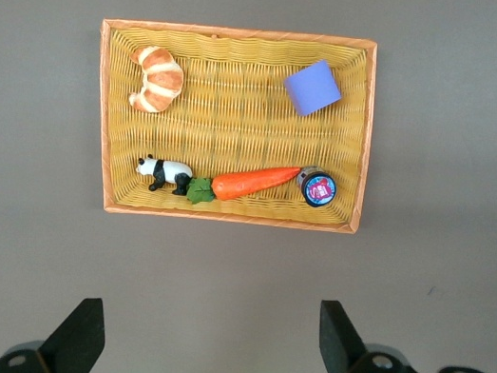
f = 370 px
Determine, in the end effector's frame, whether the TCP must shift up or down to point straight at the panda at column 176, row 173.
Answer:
Up
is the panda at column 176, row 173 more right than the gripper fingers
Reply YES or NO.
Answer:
NO
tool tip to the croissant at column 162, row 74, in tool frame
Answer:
Left 97mm, then up 188mm, then forward 396mm
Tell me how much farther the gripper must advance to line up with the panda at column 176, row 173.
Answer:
426mm
